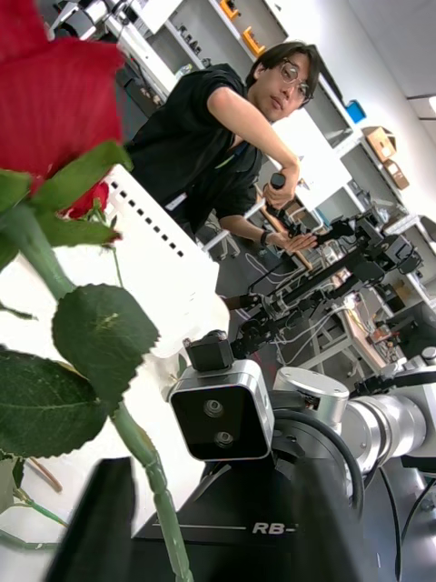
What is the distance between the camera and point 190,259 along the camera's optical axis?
31.95 inches

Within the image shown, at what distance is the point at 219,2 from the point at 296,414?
5.100 m

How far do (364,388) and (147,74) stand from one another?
242.6 cm

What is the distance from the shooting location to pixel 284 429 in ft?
0.798

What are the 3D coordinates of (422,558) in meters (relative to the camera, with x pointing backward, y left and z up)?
(-3.004, -1.760, -2.280)

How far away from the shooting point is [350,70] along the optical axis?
453.9cm

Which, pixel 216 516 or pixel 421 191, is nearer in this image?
pixel 216 516

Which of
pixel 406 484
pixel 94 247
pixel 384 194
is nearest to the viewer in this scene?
pixel 94 247

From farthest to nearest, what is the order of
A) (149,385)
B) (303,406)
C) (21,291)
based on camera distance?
(149,385), (21,291), (303,406)

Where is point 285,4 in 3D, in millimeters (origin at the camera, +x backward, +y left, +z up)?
(-4284, -847, 3495)

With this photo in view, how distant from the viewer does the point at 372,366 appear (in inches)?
99.82

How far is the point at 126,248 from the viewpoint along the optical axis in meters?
0.759

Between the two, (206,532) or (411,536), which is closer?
(206,532)

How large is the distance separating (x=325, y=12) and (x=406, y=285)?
355.0 centimetres

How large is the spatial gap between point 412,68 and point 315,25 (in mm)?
1304

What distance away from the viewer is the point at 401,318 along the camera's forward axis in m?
2.996

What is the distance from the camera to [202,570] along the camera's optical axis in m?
0.142

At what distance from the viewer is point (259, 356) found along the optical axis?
285.1 centimetres

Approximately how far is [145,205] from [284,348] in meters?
2.808

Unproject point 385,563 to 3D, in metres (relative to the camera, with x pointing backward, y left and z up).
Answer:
(-2.436, -1.172, -1.883)

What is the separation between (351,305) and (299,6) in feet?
12.462

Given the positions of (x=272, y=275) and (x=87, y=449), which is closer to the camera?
(x=87, y=449)

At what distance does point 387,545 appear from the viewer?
261.2 centimetres
